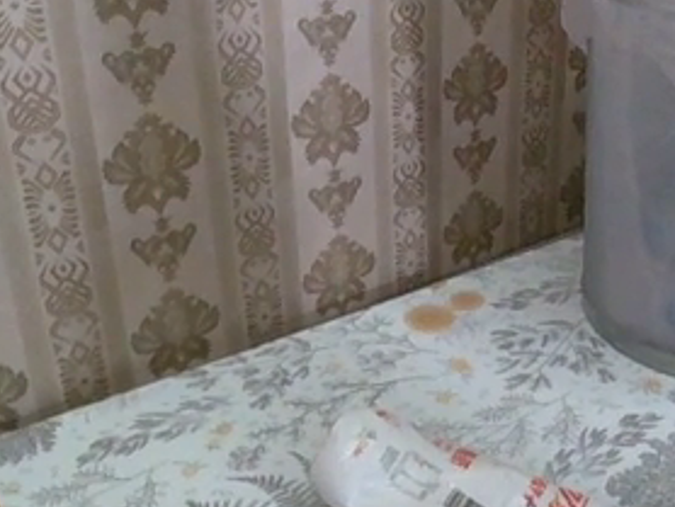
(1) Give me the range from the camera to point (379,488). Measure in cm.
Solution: About 55.0 cm from the camera.
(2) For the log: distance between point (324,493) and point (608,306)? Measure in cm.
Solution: My estimate is 28.0 cm.
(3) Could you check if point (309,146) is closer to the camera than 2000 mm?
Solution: Yes.
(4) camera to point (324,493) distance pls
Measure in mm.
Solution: Point (324,493) sits about 566 mm away.
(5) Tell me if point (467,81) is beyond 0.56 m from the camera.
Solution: Yes.
